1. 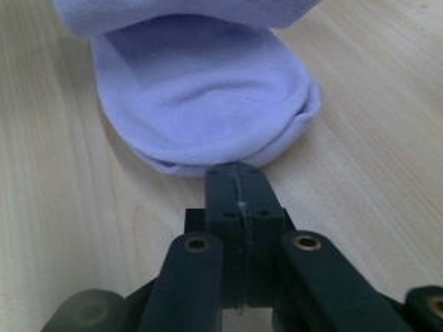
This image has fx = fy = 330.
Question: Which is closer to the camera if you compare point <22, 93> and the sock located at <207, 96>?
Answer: sock located at <207, 96>

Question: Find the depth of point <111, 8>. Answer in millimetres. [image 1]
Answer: 115

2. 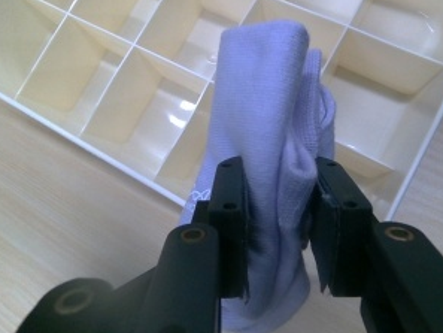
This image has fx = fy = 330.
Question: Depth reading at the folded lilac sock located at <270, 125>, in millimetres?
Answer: 89

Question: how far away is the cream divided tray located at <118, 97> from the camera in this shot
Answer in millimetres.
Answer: 218

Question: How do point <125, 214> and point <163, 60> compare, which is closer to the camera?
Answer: point <163, 60>

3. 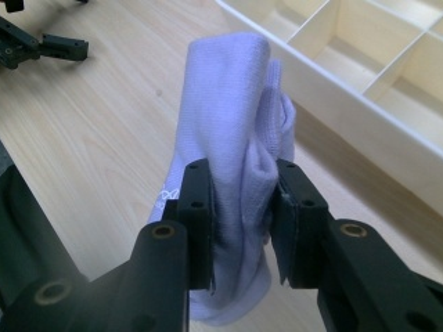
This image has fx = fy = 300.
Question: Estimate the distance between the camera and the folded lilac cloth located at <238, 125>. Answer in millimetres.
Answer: 89

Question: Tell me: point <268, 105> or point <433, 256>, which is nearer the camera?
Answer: point <268, 105>

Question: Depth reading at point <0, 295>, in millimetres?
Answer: 330

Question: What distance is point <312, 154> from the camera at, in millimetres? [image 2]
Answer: 95

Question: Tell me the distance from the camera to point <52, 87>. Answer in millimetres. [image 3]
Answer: 306

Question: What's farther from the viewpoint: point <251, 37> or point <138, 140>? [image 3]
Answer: point <138, 140>

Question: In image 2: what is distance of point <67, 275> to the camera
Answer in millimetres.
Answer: 246

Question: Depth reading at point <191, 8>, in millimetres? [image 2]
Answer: 238

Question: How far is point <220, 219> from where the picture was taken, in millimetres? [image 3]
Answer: 90

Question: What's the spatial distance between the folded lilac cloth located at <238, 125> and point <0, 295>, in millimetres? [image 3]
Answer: 384

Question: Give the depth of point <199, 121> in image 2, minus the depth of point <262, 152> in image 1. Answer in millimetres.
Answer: 106

